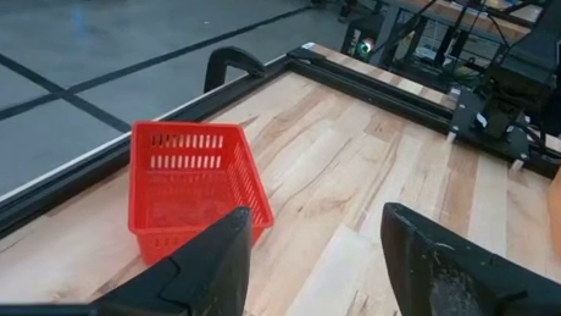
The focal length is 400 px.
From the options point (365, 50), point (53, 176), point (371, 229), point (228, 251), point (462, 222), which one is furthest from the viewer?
point (365, 50)

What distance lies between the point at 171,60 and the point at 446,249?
9.097 feet

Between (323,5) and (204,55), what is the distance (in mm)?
2100

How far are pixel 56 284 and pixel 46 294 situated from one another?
10 millimetres

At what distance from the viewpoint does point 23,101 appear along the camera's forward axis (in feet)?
6.373

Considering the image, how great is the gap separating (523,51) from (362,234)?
1.249 feet

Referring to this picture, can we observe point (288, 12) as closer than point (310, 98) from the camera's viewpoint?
No

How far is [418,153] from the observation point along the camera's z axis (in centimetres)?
59.1

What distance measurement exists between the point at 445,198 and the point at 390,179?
0.074 meters

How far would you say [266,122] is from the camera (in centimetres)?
57.3

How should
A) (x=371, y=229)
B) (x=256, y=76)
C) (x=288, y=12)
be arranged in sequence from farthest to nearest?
(x=288, y=12), (x=256, y=76), (x=371, y=229)

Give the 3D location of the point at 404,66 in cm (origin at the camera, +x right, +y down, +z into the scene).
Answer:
(86.0, -63.6, 271.0)

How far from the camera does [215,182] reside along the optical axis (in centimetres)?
44.0

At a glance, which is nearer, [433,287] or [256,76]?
[433,287]

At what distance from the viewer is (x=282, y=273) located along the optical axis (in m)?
0.363

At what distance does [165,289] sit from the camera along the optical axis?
6.1 cm

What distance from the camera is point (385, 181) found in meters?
0.516

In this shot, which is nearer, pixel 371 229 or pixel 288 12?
pixel 371 229

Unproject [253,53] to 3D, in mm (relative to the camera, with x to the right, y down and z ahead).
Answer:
(-209, -804, 3008)

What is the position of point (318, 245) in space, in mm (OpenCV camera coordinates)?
(39, 88, 400)

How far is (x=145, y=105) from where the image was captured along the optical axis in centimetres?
213.9

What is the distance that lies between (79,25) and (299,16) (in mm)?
2052

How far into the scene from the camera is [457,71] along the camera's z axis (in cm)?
288.1
